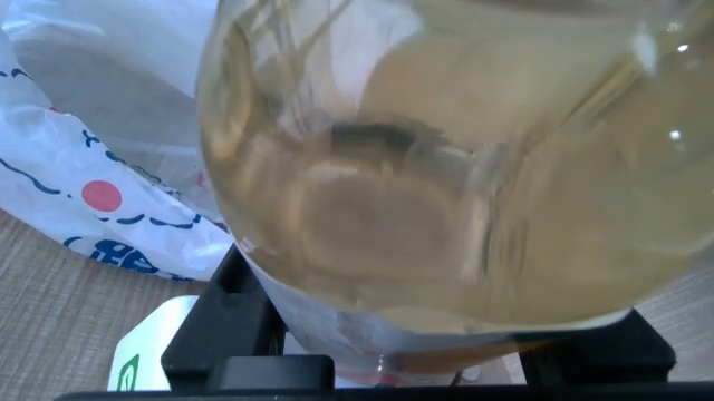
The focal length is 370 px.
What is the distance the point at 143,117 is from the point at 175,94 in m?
0.037

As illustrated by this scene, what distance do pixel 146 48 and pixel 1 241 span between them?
173 millimetres

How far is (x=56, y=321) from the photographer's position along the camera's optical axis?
0.167 metres

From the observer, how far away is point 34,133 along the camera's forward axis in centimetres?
14.7

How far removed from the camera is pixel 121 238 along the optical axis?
0.593ft

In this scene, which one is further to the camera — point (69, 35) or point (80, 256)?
point (69, 35)

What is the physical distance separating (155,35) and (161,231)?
0.609ft

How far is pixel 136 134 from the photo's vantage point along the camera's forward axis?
262 mm

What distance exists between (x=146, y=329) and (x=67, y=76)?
195mm

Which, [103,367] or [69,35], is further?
[69,35]

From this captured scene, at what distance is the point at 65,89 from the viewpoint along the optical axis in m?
0.235

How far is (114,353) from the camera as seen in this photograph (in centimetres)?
17.4

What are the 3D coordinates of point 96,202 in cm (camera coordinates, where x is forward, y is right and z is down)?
(16.0, -11.5, 0.1)

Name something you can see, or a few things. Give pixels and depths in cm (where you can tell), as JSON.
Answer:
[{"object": "scanner", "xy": [145, 351], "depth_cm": 14.6}, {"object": "bottle", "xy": [447, 167]}]

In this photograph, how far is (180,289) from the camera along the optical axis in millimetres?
215

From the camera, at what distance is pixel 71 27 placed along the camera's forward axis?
0.845 ft

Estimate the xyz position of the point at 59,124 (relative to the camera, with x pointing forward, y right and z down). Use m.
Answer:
(0.155, -0.128, -0.033)
